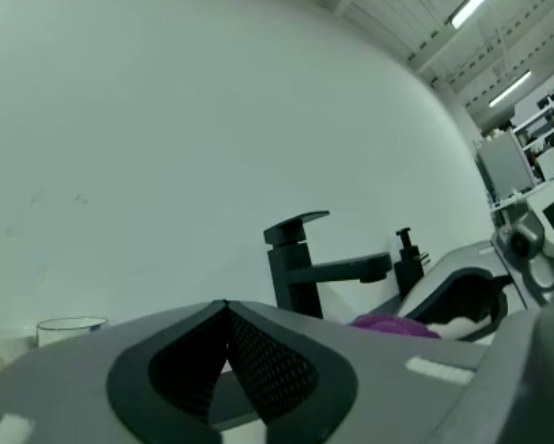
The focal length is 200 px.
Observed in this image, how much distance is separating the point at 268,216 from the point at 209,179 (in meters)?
0.11

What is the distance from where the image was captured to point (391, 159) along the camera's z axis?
646mm

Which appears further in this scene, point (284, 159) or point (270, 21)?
point (270, 21)

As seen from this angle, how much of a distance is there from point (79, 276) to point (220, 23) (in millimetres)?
784

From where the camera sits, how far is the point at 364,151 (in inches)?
22.37

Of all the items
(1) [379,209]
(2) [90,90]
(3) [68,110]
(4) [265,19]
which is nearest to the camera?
(3) [68,110]

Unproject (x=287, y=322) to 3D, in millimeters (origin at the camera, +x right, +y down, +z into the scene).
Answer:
(6, 45, 89)

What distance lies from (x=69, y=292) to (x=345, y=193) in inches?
20.42

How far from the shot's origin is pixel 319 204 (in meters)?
0.41

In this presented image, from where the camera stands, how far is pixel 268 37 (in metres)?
0.57

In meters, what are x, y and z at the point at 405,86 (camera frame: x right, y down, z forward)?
(1.001, -0.957, 1.276)

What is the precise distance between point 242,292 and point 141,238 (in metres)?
0.16

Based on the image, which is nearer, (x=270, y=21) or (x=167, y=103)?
(x=167, y=103)

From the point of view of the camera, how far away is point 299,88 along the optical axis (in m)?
0.52

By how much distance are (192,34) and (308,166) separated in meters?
0.49

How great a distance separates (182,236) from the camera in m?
0.26

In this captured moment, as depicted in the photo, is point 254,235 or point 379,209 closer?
point 254,235

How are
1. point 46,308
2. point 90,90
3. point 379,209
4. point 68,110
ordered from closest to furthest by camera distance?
point 46,308
point 68,110
point 90,90
point 379,209

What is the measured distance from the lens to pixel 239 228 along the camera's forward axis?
1.007 ft

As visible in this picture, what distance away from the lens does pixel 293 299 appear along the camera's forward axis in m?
0.24

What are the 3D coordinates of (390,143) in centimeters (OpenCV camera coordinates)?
(41.5, -26.9, 68.8)

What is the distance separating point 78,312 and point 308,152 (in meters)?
0.49

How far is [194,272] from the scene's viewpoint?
256mm
